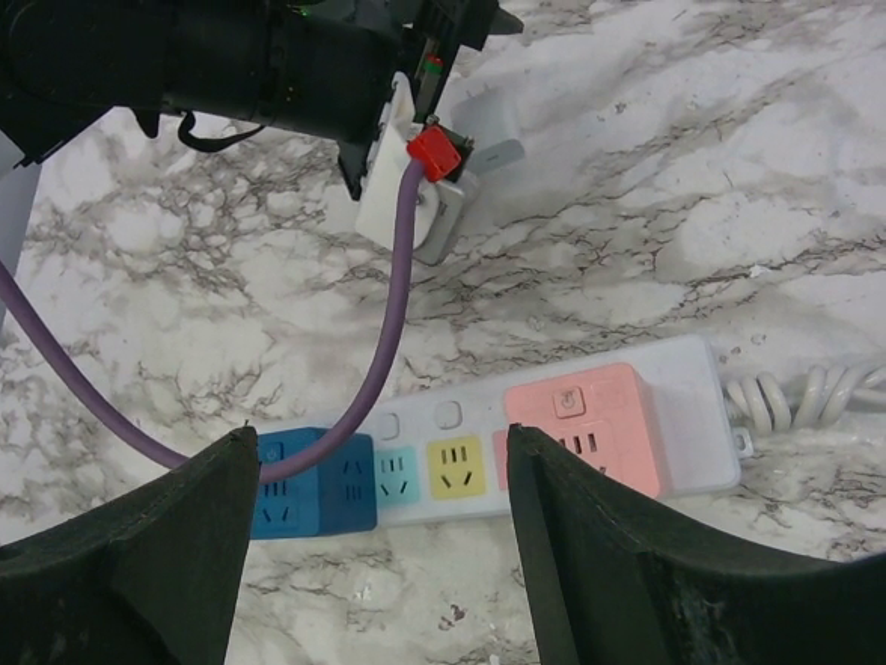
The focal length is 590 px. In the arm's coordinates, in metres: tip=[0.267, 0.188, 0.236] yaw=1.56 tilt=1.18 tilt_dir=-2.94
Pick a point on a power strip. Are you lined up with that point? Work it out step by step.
Power strip: at (639, 410)
Spot straight below the gripper: (582, 486)
Gap right in the picture: about 0.046 m
Gap up in the picture: about 0.025 m
Picture right, in the arm's axes = (cos(yaw), sin(yaw)) = (cos(1.56), sin(1.56)) = (0.011, 1.000)
Picture up, in the arm's axes = (-sin(yaw), cos(yaw)) = (-1.000, 0.011)
Move = gap right * picture right + gap up * picture up = 0.046 * (0.011, 1.000) + 0.025 * (-1.000, 0.011) = (-0.024, 0.046) m
New position = tip + move = (0.267, 0.188) + (-0.024, 0.046) = (0.243, 0.234) m
Distance to move = sqrt((-0.024)^2 + 0.046^2) = 0.052 m
Lined up (within 0.02 m)? 0.052 >= 0.02, so no
